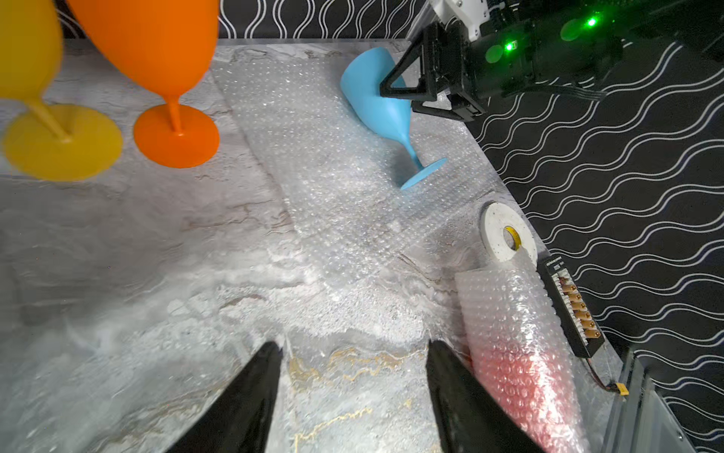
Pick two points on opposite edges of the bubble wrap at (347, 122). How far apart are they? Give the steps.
Real span ~ 30.8 cm
Edges: (309, 57), (417, 239)
Apparent span = sqrt((417 - 309)**2 + (239 - 57)**2) = 212 px
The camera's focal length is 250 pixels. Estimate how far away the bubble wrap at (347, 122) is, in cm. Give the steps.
Depth = focal length * real span / apparent span = 250 * 30.8 / 212 = 36.3 cm
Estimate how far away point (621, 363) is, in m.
0.448
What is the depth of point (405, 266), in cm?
32.8
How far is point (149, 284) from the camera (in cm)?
21.2
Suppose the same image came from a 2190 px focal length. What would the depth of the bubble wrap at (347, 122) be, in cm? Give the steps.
Depth = focal length * real span / apparent span = 2190 * 30.8 / 212 = 318.2 cm
